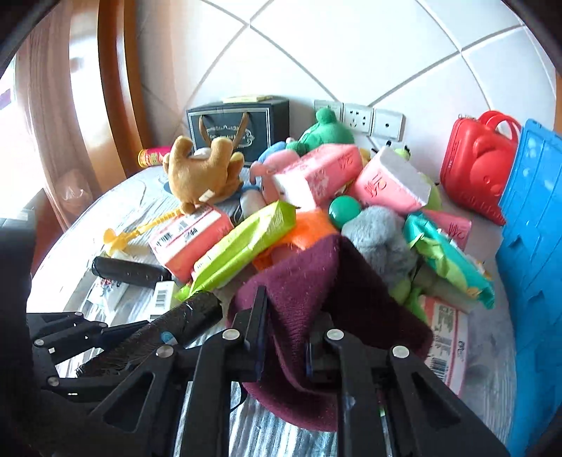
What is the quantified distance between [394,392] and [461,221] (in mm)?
321

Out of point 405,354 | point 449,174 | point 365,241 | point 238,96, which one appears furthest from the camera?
point 238,96

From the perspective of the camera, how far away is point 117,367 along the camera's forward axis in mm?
97

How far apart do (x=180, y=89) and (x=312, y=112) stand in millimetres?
476

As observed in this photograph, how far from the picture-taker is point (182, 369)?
0.06m

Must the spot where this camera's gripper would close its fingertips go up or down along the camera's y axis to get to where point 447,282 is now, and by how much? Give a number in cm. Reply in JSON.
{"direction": "down", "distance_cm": 2.2}

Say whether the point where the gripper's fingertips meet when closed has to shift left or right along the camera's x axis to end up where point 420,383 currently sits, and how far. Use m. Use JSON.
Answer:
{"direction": "right", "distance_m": 0.046}

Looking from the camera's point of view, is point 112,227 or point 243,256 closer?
point 243,256

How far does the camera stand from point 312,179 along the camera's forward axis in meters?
0.26

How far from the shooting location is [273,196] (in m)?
0.36

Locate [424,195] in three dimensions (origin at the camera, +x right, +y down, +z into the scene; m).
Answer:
(0.188, -0.056, 0.233)

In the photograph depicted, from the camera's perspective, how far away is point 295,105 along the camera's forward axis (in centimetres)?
53.6

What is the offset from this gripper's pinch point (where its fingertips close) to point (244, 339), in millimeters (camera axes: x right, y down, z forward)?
(-15, 3, -52)

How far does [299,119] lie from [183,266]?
515 mm

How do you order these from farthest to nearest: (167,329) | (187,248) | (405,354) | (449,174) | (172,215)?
(449,174)
(172,215)
(187,248)
(167,329)
(405,354)

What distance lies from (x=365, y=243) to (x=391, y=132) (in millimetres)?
476

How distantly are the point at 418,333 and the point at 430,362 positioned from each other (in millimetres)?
56

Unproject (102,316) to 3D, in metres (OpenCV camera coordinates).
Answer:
(-0.286, 0.125, 0.243)

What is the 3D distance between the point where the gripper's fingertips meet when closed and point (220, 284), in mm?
113

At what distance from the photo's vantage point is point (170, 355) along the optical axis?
64 millimetres

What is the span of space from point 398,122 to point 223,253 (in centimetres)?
56.7

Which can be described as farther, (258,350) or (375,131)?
(375,131)

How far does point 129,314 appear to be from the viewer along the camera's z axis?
0.25m

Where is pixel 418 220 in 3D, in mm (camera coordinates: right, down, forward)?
(157, -20, 210)

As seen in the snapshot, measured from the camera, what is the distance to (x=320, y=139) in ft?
1.23

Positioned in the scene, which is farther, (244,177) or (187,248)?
(244,177)

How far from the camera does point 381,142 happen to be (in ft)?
1.72
